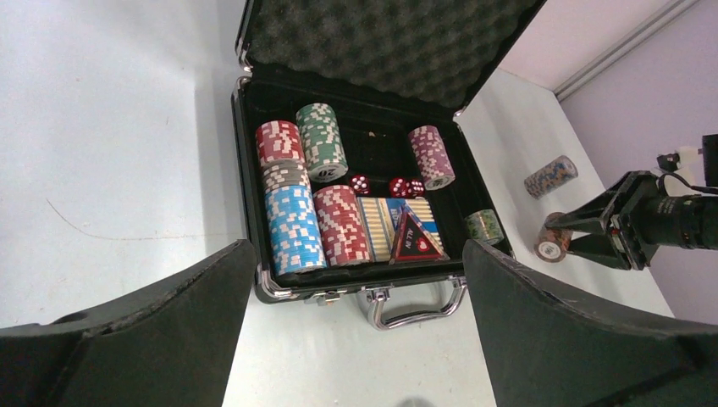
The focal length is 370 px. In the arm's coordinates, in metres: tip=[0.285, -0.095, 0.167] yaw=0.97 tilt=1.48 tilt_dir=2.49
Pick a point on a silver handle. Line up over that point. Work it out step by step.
Silver handle: pixel (378, 296)
Where the gripper would land: (249, 333)
Offset right in the image ≈ 0.094 m
Offset up in the image ≈ 0.035 m
Image right, in the arm's axes = (cos(yaw), sin(yaw)) = (cos(0.97), sin(0.97)) = (0.565, 0.825)
Image up, in the arm's axes = (-sin(yaw), cos(yaw)) = (-0.825, 0.565)
Move = offset right × image right + offset up × image up = 0.094 × (0.565, 0.825) + 0.035 × (-0.825, 0.565) = (0.024, 0.097) m
Target = tip + move = (0.285, -0.095) + (0.024, 0.097) = (0.309, 0.002) m
Length of the move = √(0.024² + 0.097²) = 0.100 m
Lined up to begin with (within 0.02 m)? 0.100 ≥ 0.02, so no
